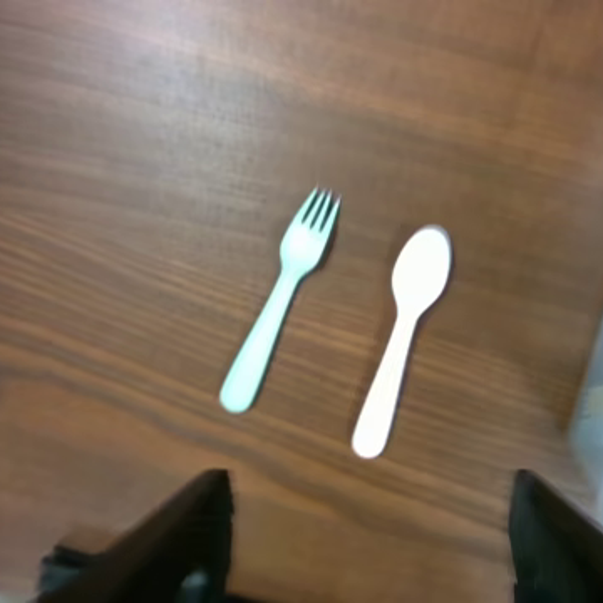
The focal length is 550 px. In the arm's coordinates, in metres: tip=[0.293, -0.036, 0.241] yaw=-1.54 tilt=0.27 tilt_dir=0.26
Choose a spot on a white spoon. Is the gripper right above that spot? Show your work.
White spoon: pixel (424, 262)
Where the gripper would land: (400, 281)
Offset right in the image ≈ 0.015 m
Offset up in the image ≈ 0.013 m
Image right, in the arm's axes = (cos(yaw), sin(yaw)) = (cos(-1.54), sin(-1.54)) = (0.031, -1.000)
Image up, in the arm's axes = (-sin(yaw), cos(yaw)) = (1.000, 0.031)
Move = offset right × image right + offset up × image up = 0.015 × (0.031, -1.000) + 0.013 × (1.000, 0.031) = (0.013, -0.015) m
New position = tip + move = (0.293, -0.036) + (0.013, -0.015) = (0.306, -0.051) m
Distance to move = √(0.013² + (-0.015)²) = 0.01985 m
Lined up (within 0.02 m)? 0.01985 < 0.02, so yes
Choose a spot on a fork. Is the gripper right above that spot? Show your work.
Fork: pixel (309, 231)
Where the gripper would land: (400, 281)
Offset right in the image ≈ -0.056 m
Offset up in the image ≈ 0.031 m
Image right, in the arm's axes = (cos(yaw), sin(yaw)) = (cos(-1.54), sin(-1.54)) = (0.031, -1.000)
Image up, in the arm's axes = (-sin(yaw), cos(yaw)) = (1.000, 0.031)
Move = offset right × image right + offset up × image up = -0.056 × (0.031, -1.000) + 0.031 × (1.000, 0.031) = (0.029, 0.057) m
New position = tip + move = (0.293, -0.036) + (0.029, 0.057) = (0.322, 0.021) m
Distance to move = √(0.029² + 0.057²) = 0.064 m
Lined up (within 0.02 m)? 0.064 ≥ 0.02, so no
